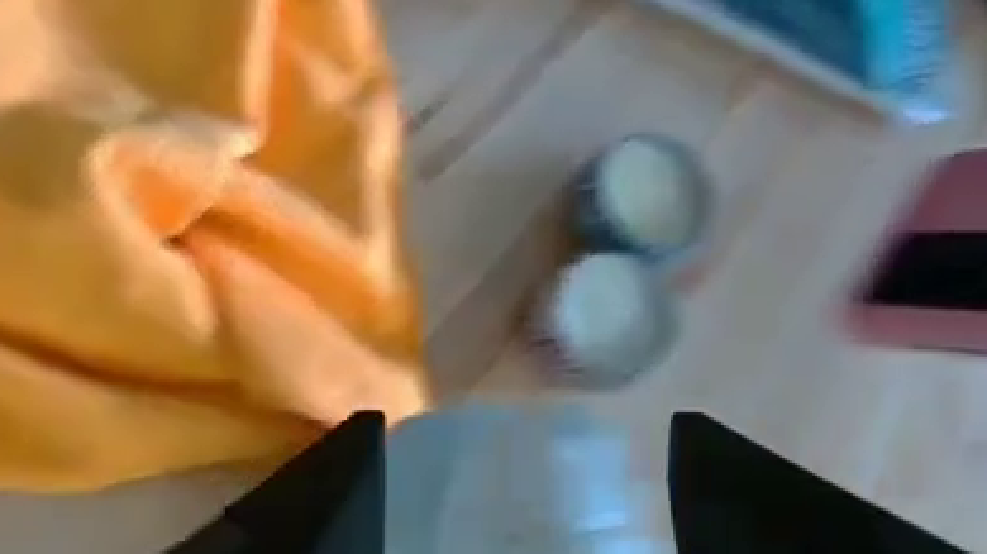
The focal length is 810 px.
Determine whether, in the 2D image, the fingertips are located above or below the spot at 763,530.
Above.
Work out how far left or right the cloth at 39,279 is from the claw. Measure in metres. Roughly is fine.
Left: 0.14 m.
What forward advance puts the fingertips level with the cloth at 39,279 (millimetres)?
Approximately 141 mm.
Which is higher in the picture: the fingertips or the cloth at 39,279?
The cloth at 39,279.
